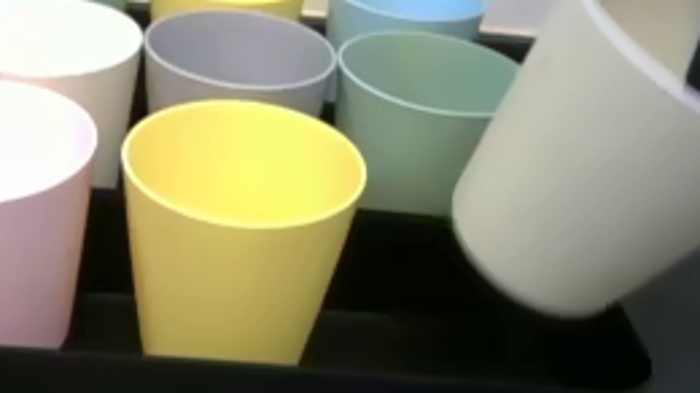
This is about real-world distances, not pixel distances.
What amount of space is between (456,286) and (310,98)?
0.091 m

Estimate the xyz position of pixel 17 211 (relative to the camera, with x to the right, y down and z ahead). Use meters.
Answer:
(-0.092, 0.004, 0.231)

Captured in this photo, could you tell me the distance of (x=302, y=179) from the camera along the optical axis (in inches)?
11.68

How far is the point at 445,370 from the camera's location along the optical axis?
333 mm

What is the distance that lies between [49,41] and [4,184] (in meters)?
0.085

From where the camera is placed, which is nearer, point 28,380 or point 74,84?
point 28,380

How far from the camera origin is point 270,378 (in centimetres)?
25.4

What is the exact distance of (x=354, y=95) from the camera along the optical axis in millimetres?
333

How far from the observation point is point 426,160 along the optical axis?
328mm

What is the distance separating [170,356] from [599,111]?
147 mm

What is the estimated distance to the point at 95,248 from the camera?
12.61 inches

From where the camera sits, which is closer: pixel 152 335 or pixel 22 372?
pixel 22 372

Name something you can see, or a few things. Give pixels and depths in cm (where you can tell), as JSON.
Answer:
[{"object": "green cup", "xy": [429, 98]}, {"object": "tilted cream cup", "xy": [623, 138], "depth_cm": 21.5}]

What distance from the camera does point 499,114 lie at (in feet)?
0.826

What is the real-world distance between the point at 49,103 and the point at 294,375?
0.120m

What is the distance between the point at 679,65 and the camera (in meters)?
0.263

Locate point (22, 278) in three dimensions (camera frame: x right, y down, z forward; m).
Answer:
(-0.096, 0.024, 0.245)

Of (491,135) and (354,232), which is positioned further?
(354,232)
